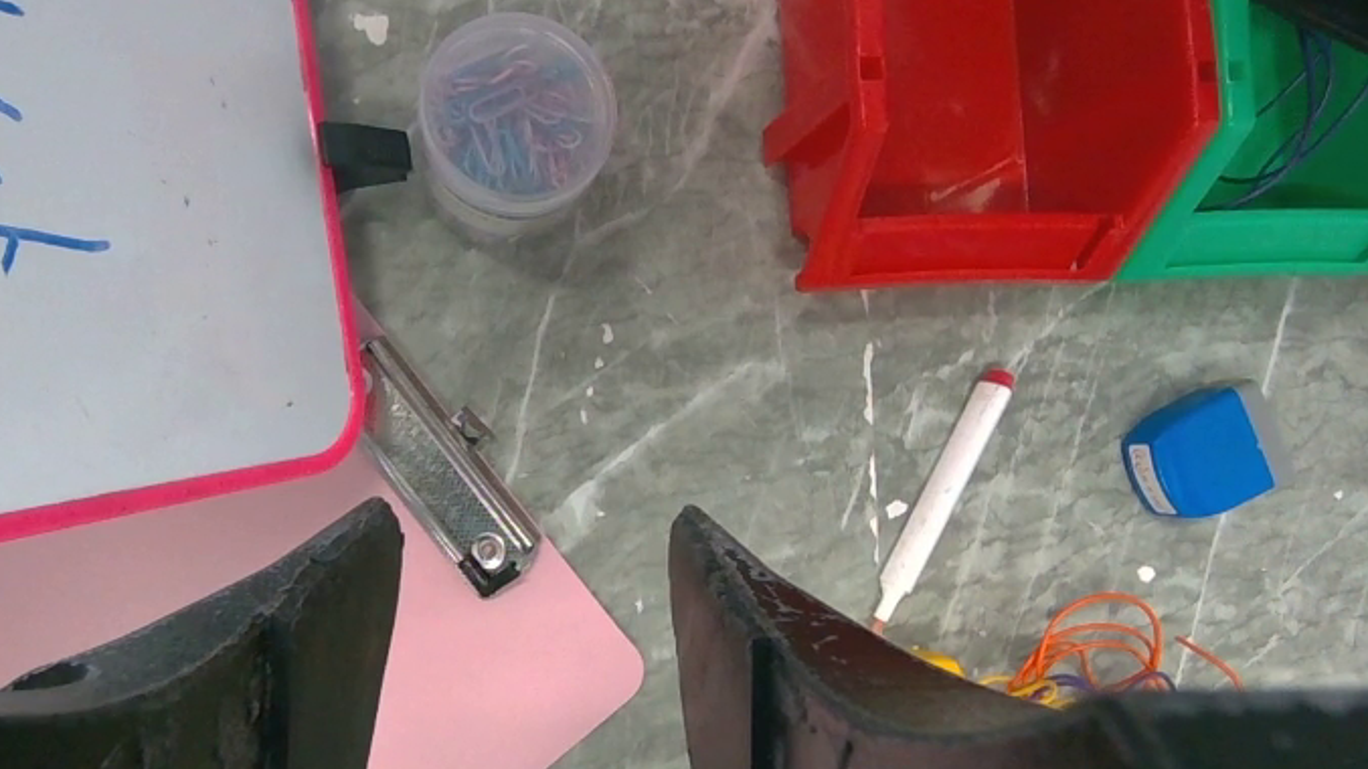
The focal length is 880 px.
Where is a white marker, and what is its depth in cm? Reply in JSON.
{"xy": [984, 407], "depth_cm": 32.9}
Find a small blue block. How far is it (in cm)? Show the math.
Location: (1205, 450)
Opposite edges: (1133, 487), (1276, 420)
Span in the image = √((1276 − 1133)² + (487 − 420)²) = 158 px
True span ≈ 5.8 cm
Distance = focal length × true span / span in the image = 880 × 5.8 / 158 = 32.3 cm
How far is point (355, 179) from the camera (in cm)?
28.5
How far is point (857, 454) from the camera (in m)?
0.330
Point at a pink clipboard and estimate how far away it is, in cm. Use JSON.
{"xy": [515, 670], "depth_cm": 30.4}
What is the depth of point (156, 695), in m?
0.068
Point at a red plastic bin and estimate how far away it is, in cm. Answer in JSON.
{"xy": [990, 134], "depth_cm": 34.2}
